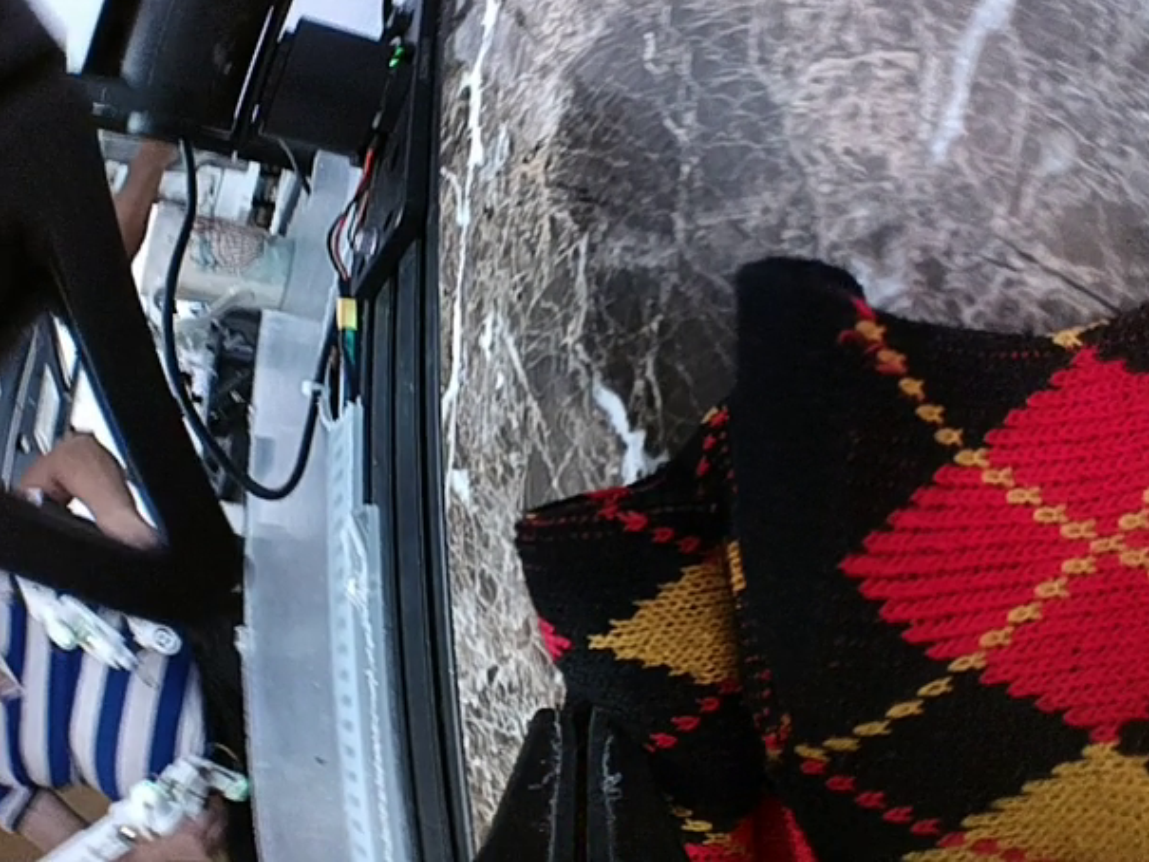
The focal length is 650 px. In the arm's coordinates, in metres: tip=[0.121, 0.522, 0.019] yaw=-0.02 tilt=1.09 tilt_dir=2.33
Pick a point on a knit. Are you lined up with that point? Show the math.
Knit: pixel (891, 623)
Spot straight below the gripper: (649, 723)
Gap right in the picture: about 0.053 m
Gap up in the picture: about 0.021 m
Picture right, in the arm's axes = (cos(yaw), sin(yaw)) = (cos(-0.02), sin(-0.02)) = (1.000, -0.020)
Picture up, in the arm's axes = (-sin(yaw), cos(yaw)) = (0.020, 1.000)
Move = gap right * picture right + gap up * picture up = 0.053 * (1.000, -0.020) + 0.021 * (0.020, 1.000) = (0.053, 0.020) m
Goal = tip + move = (0.121, 0.522) + (0.053, 0.020) = (0.174, 0.542) m
Length of the move = sqrt(0.053^2 + 0.020^2) = 0.057 m
Lined up (within 0.02 m)? 0.057 >= 0.02, so no
